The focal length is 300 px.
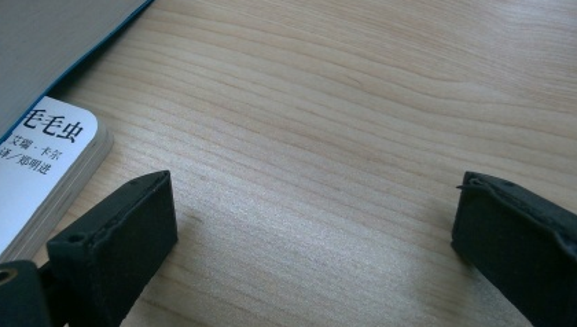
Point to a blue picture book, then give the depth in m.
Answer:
(58, 33), 0.108 m

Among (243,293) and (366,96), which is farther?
(366,96)

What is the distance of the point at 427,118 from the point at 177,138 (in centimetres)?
9.8

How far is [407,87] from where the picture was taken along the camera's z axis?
125 mm

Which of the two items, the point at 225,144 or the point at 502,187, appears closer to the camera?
the point at 502,187

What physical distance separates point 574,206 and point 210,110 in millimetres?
135

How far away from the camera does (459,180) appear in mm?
106

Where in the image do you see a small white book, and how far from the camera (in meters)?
(37, 171), 0.095 meters

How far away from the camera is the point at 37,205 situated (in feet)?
0.295

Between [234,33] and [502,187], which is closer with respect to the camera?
[502,187]

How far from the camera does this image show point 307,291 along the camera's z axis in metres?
0.090

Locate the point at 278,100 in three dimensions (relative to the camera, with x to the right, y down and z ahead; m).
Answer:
(-0.004, -0.026, 0.122)

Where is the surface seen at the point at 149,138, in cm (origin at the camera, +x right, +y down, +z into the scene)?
(-5.4, -1.0, 11.4)

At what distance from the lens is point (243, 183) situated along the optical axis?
0.106 m

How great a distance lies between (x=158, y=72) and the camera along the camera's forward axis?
0.129 metres

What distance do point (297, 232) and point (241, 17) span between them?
10.9 centimetres

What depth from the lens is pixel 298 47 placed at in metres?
0.136

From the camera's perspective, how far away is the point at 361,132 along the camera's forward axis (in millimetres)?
115

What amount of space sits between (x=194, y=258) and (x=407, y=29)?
136 mm
